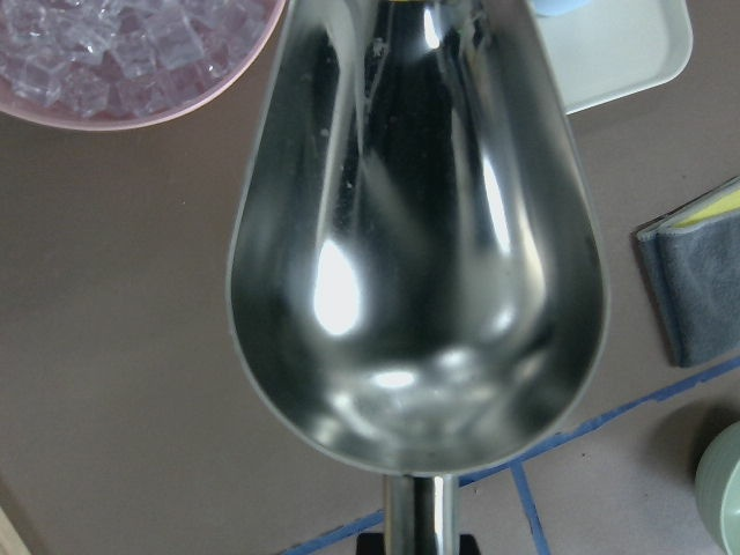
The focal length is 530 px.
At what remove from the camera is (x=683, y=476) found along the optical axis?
457mm

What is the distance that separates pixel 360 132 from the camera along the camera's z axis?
15.0cm

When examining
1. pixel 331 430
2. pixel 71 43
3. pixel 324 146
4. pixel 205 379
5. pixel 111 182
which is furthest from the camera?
pixel 205 379

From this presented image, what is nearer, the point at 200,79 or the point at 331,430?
the point at 331,430

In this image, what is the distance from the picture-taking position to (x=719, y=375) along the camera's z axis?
1.487 feet

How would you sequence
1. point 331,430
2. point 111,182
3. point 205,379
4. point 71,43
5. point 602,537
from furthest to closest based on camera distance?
1. point 602,537
2. point 205,379
3. point 111,182
4. point 71,43
5. point 331,430

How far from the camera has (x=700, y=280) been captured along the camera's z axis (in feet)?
1.385

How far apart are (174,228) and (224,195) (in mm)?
40

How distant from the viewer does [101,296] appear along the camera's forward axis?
355 mm

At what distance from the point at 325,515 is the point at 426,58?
0.350m

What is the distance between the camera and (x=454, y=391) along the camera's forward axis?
0.136m

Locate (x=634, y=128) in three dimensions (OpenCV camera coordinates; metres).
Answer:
(0.205, -0.114, 0.416)

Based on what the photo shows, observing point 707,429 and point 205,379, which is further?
point 707,429

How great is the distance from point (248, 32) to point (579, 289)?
23.5cm

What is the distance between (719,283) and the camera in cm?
42.8

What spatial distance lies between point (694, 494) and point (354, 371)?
0.459m

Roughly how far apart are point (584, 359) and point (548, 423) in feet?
0.073

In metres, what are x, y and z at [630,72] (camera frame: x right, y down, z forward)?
(0.198, -0.156, 0.408)

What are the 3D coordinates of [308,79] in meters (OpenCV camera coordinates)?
(-0.017, -0.054, 0.146)

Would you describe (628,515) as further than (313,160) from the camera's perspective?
Yes

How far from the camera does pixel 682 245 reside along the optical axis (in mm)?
412

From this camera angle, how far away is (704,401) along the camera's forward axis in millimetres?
453

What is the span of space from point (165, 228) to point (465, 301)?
0.885 feet
